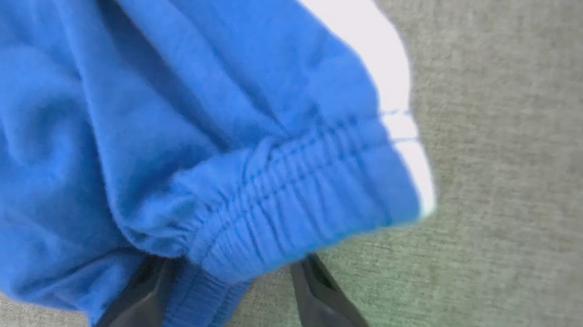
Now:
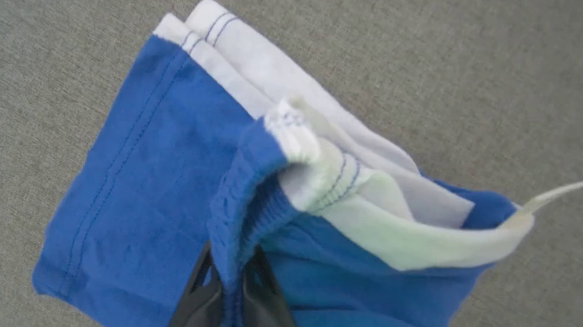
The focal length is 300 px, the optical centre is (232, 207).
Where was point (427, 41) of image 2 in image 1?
out of view
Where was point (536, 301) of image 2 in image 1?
[515, 44]
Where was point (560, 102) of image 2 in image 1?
out of view
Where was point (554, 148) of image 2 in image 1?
out of view
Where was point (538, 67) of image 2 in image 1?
out of view
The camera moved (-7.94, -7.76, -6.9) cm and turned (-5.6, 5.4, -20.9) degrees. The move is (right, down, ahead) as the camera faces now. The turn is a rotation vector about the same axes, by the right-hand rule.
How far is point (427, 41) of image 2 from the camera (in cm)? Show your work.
Match in image 1: out of view, so can't triangulate
Depth by eye ≈ 15.3 cm
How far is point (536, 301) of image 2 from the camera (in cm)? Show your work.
Match in image 1: (515, 44)
Lens distortion: too large to triangulate
Depth by eye ≈ 15.8 cm
